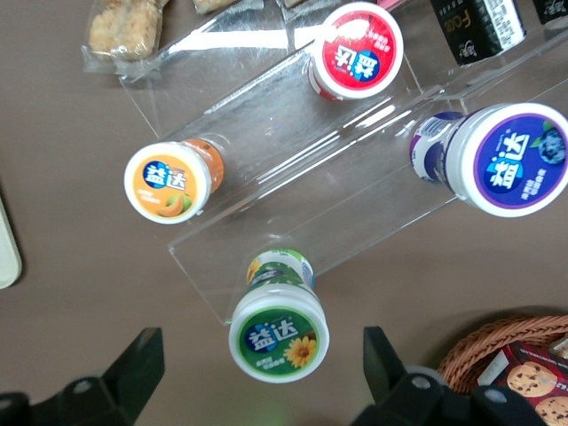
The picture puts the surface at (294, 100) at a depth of 15 in.
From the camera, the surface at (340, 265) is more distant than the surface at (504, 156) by 10 in.
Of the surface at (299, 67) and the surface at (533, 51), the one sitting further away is the surface at (299, 67).
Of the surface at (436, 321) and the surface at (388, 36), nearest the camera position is the surface at (388, 36).
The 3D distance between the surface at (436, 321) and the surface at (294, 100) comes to 13 in.
